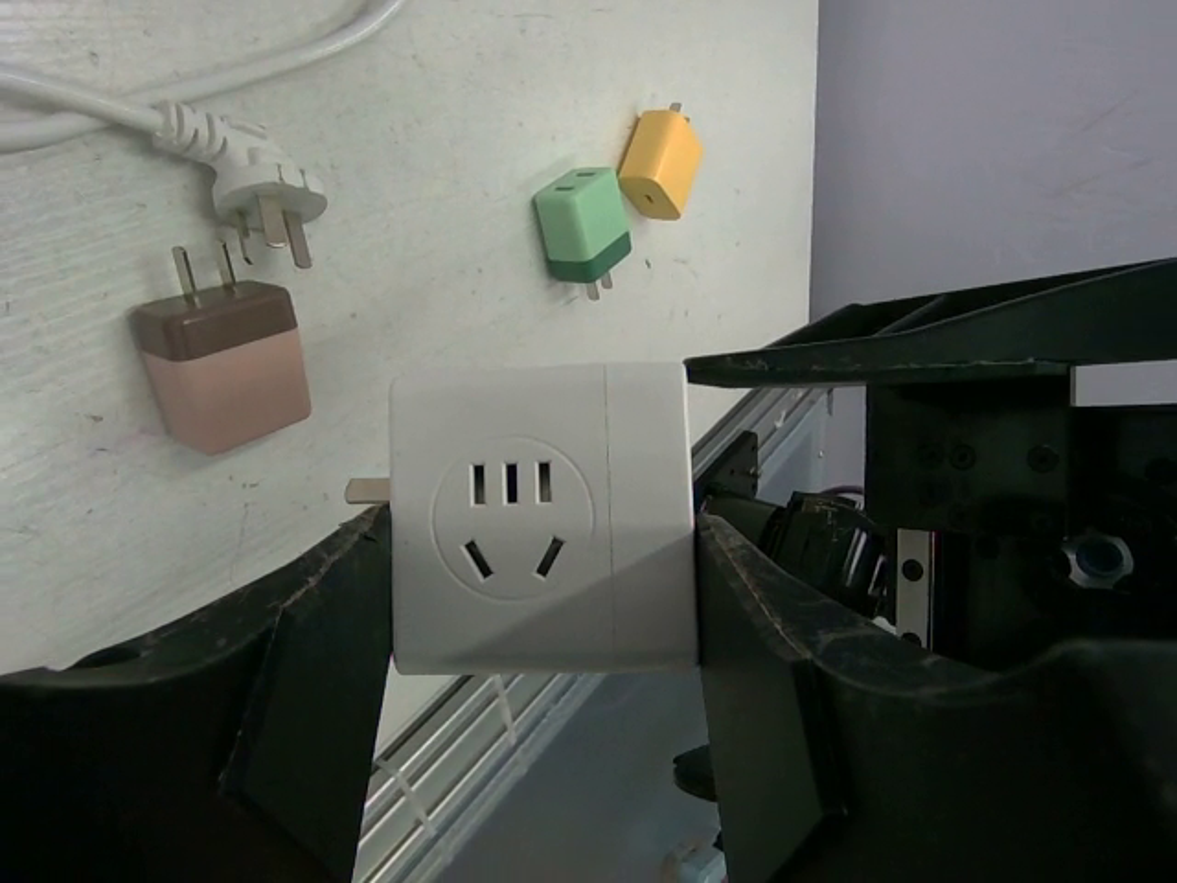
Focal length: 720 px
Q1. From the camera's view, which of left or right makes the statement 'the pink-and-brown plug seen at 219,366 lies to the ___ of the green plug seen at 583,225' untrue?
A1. right

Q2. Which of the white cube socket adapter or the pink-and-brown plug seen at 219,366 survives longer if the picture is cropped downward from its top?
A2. the white cube socket adapter

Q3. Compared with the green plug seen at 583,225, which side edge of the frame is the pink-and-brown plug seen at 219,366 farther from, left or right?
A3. right

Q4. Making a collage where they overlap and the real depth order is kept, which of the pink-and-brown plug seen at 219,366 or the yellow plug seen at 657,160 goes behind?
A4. the yellow plug

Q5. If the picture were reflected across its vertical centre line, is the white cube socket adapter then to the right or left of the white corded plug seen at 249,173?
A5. left

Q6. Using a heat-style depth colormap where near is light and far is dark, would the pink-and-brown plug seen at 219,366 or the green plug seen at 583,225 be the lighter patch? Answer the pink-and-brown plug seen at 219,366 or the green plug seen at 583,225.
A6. the pink-and-brown plug

